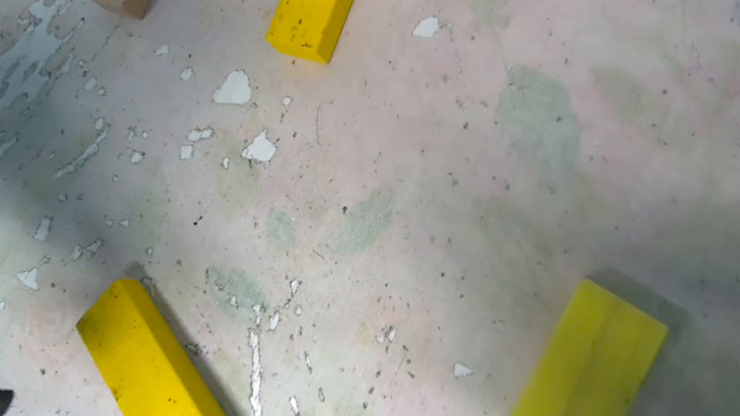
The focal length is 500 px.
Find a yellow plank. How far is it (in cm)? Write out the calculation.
Position in the image: (167, 402)
Endpoints: (118, 405), (189, 360)
Span in pixels = √((189 − 118)² + (405 − 360)²) = 84 px
Physical span ≈ 3.4 cm
Distance = focal length × physical span / span in pixels = 500 × 3.4 / 84 = 20.2 cm
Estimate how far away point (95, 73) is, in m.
0.29
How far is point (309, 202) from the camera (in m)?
0.23
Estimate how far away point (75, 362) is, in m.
0.24
